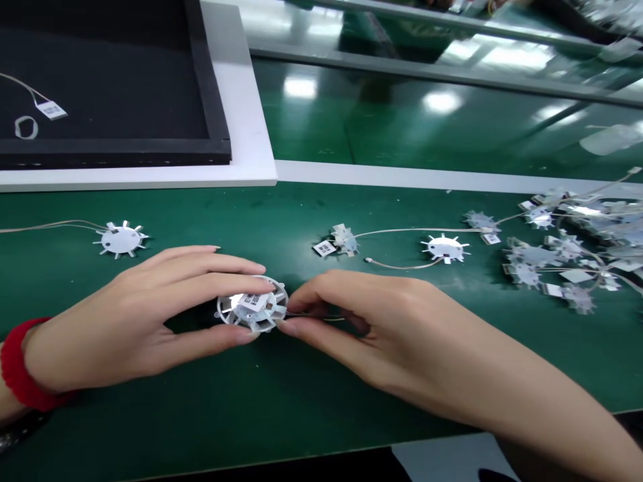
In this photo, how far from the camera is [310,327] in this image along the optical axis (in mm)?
126

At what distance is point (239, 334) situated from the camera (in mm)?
113

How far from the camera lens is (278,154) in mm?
1928

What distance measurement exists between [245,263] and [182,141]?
5.97 inches

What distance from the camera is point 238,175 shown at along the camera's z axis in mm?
193

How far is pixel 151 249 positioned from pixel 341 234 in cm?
17.5

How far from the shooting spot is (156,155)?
0.149m

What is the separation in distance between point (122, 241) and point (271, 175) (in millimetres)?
161

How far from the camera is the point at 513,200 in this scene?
1.160 ft

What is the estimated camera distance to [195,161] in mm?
168

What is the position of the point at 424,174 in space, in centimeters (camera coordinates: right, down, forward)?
(12.6, -11.4, 31.6)

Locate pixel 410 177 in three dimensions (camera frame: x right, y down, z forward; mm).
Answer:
(106, -107, 303)

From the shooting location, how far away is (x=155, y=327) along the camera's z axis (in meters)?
0.083

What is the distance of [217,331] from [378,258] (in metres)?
0.176

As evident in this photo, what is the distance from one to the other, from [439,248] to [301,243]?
0.473ft

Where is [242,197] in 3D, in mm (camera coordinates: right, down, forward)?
(-82, -60, 203)

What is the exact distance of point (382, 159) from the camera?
1160mm
